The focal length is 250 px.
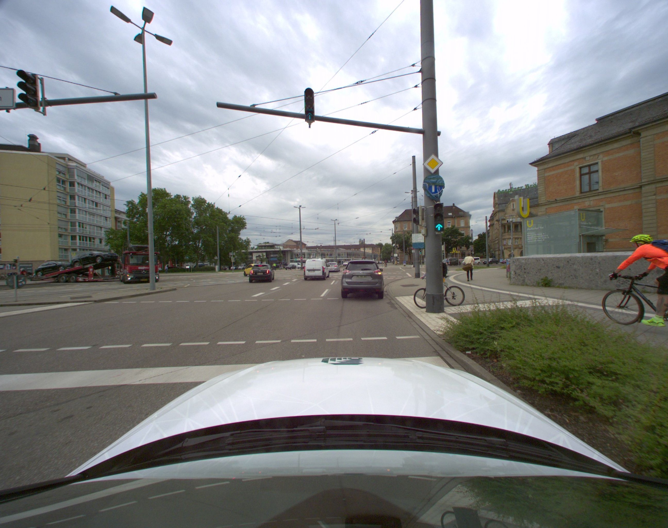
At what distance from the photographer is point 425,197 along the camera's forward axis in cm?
742

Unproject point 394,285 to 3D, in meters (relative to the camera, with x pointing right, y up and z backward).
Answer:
(3.64, -1.47, -16.32)

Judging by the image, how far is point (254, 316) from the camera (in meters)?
7.27

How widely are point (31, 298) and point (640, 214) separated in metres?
40.3

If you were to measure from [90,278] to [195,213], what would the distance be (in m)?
46.0

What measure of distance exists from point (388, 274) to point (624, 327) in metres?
22.5

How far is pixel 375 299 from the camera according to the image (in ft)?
34.6

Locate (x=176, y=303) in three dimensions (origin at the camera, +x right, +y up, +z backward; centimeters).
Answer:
(-647, -162, -999)

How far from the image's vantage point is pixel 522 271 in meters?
12.1

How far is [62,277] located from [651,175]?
55.9 metres

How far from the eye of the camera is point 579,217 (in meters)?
16.1

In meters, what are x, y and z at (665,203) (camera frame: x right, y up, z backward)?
(23.81, 4.27, -18.22)

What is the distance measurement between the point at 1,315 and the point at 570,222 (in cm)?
2747

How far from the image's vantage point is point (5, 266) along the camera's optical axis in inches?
1757

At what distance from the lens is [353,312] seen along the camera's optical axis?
7704 millimetres

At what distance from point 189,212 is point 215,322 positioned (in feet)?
222

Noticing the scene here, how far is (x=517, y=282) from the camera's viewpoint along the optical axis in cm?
1236

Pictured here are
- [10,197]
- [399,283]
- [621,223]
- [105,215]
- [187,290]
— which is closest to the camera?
[187,290]

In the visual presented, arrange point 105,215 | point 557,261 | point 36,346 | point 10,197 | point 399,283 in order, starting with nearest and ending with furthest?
1. point 36,346
2. point 557,261
3. point 399,283
4. point 10,197
5. point 105,215

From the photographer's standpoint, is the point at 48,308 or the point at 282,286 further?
the point at 282,286

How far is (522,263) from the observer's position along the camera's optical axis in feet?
39.6

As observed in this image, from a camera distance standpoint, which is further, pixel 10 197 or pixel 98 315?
pixel 10 197

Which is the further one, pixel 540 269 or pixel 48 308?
pixel 540 269
